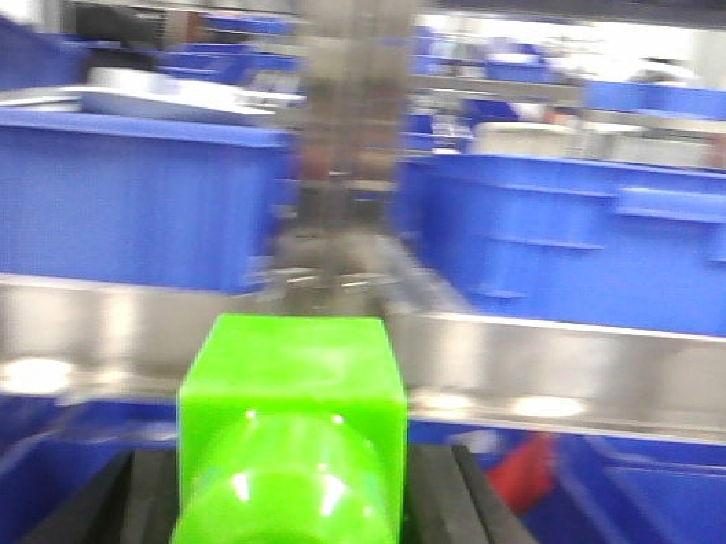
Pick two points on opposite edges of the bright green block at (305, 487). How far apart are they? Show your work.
True size ≈ 3.1 cm
Edge pixels: (179, 481), (401, 493)
Apparent size = sqrt((401 - 179)^2 + (493 - 481)^2) = 222 px
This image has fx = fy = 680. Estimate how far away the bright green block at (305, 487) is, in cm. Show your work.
Depth = focal length * true size / apparent size = 680 * 3.1 / 222 = 9.5 cm
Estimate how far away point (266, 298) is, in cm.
63.2
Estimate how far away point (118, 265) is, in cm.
62.5
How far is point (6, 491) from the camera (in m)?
0.971
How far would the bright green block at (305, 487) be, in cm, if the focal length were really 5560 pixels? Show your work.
Depth = focal length * true size / apparent size = 5560 * 3.1 / 222 = 77.6 cm
